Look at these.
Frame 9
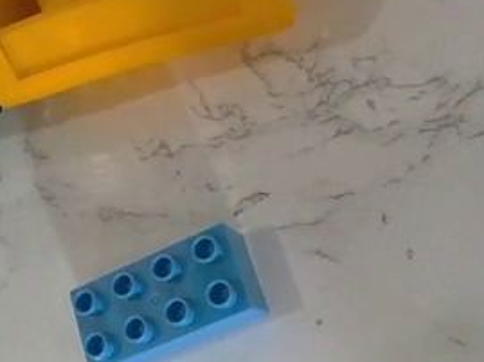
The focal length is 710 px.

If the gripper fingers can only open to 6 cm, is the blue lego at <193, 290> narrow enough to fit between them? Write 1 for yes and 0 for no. 1
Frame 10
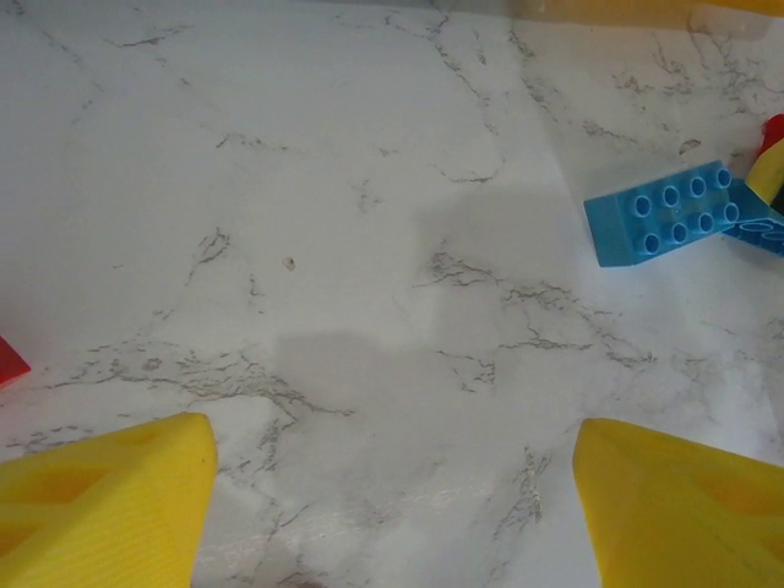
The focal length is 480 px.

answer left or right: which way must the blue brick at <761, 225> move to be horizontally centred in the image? Left.
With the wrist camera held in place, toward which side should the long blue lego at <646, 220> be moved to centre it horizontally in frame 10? Left.
